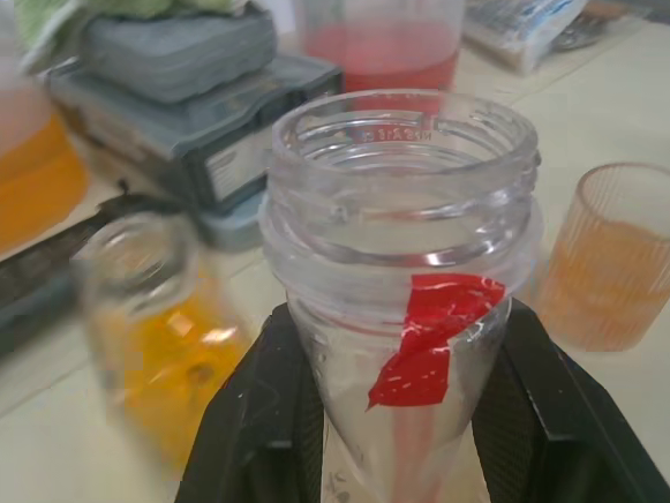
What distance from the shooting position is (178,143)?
30.8 centimetres

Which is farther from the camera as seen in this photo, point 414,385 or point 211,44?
point 211,44

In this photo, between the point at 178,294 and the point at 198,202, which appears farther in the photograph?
the point at 198,202

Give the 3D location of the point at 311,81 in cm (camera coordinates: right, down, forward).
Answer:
(-1.9, -13.6, 36.5)

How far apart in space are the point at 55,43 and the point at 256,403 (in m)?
0.377

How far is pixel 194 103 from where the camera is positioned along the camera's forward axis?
34.5cm

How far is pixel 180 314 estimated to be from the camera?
0.183 m

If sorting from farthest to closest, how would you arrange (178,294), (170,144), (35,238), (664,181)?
(35,238), (170,144), (664,181), (178,294)

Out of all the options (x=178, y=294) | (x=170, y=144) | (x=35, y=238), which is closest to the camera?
(x=178, y=294)

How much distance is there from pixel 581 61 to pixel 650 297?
457 mm

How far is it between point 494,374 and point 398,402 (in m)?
0.016

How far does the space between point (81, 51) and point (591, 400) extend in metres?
0.389

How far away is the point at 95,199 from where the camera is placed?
16.79 inches

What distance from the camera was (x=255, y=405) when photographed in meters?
0.060

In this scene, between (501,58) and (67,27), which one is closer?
(67,27)

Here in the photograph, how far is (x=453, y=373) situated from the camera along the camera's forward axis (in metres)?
0.062

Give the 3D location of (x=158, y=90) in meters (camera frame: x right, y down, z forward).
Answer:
(-0.124, -0.113, 0.323)

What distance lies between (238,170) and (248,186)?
17mm

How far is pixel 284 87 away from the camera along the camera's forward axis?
359 millimetres

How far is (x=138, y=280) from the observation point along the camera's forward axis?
17.3cm

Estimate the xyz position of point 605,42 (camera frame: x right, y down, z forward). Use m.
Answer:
(0.373, -0.288, 0.612)

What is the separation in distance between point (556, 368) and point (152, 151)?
0.312m

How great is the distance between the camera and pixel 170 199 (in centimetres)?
34.2
